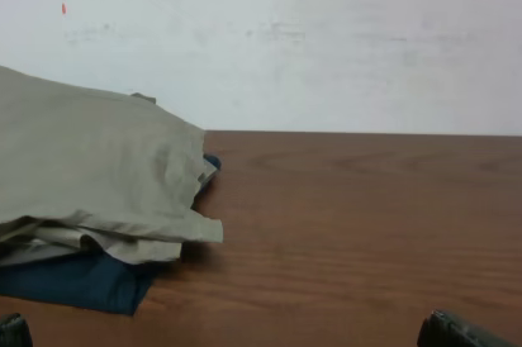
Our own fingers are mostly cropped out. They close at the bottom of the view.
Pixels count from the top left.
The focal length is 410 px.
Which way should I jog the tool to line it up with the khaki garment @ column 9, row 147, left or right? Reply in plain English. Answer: It's left for the khaki garment.
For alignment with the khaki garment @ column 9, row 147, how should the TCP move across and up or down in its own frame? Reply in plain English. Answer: The gripper should go 18.5 cm to the left and 5.0 cm down.
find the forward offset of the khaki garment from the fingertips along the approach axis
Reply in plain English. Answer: Around 25.6 cm to go.
